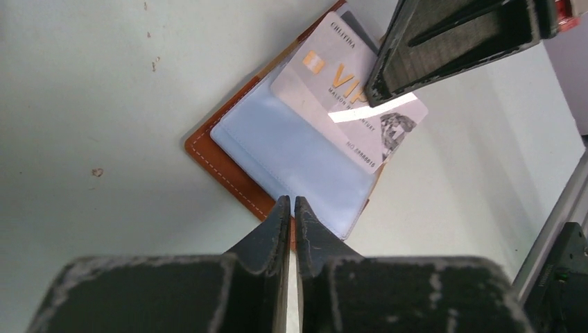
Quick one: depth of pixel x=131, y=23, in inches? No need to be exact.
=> 6
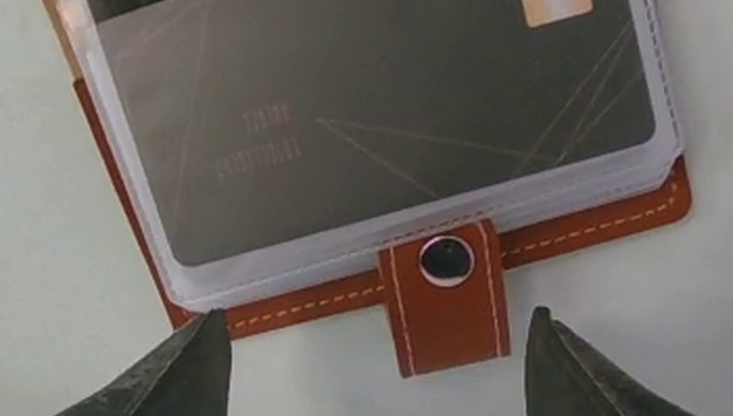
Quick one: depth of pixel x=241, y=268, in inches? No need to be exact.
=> 6
